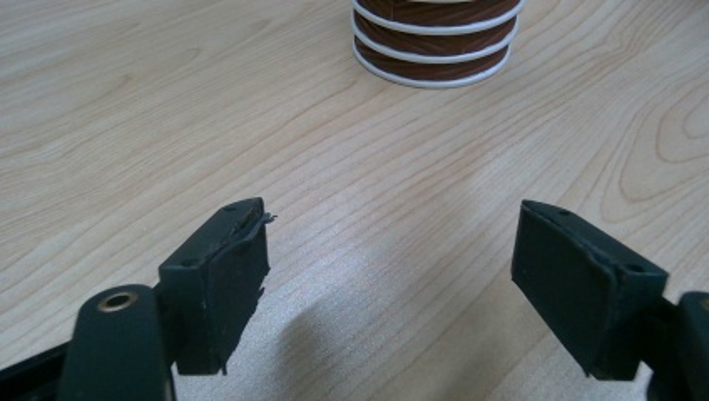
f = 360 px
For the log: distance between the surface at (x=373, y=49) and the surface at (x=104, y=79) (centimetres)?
Approx. 15.3 centimetres
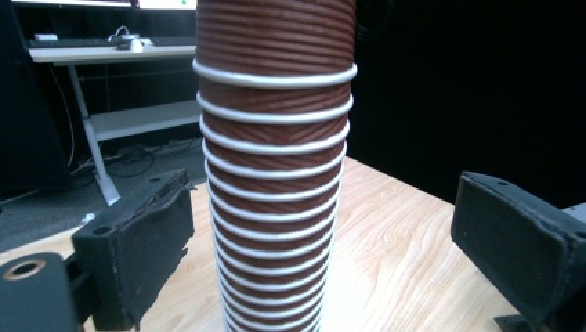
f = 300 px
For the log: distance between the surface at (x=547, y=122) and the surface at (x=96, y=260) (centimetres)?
Approx. 131.6 centimetres
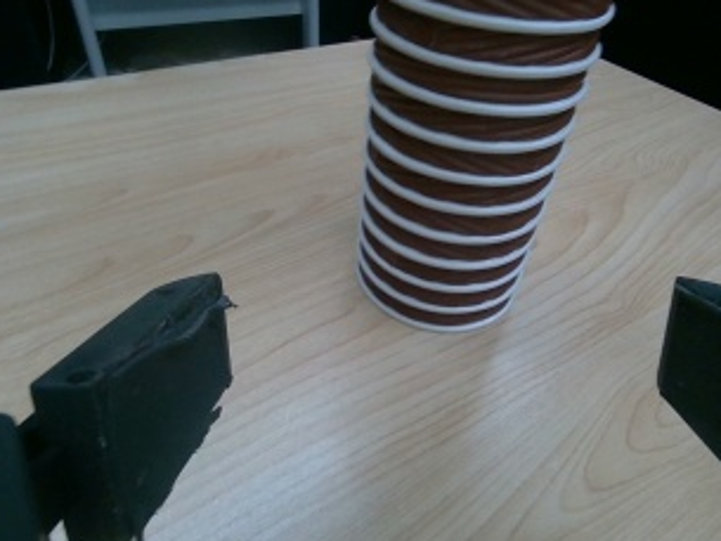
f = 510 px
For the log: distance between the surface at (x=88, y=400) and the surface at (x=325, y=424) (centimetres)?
Approx. 15.8 centimetres
